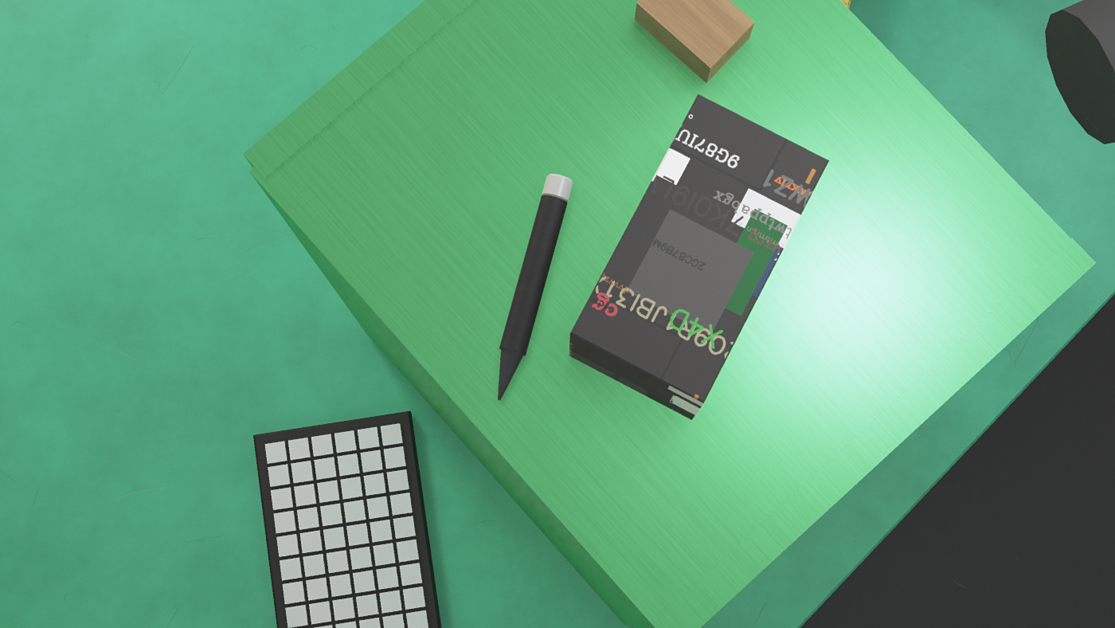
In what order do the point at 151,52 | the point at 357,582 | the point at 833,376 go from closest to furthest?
the point at 833,376
the point at 357,582
the point at 151,52

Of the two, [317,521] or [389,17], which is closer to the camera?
[317,521]

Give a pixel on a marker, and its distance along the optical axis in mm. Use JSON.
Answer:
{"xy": [533, 276], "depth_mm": 852}

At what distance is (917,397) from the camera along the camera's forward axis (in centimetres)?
85.5

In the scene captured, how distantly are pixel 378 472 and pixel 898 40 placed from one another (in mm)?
575

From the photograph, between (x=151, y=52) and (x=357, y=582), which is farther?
(x=151, y=52)

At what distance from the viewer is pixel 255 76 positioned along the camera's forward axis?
4.754 feet

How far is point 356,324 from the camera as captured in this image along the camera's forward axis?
1412 mm

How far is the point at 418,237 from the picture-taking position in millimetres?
870

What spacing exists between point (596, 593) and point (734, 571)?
527 millimetres

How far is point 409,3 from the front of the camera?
4.789 feet

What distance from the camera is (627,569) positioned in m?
0.841

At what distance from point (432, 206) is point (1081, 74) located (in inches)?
17.29

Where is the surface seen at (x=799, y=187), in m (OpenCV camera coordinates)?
(0.114, -0.060, 0.798)

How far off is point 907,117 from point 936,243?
0.223ft

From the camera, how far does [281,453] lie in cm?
137.7

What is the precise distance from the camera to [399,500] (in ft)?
4.496

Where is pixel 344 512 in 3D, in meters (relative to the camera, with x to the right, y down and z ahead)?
(-0.173, 0.161, 1.372)
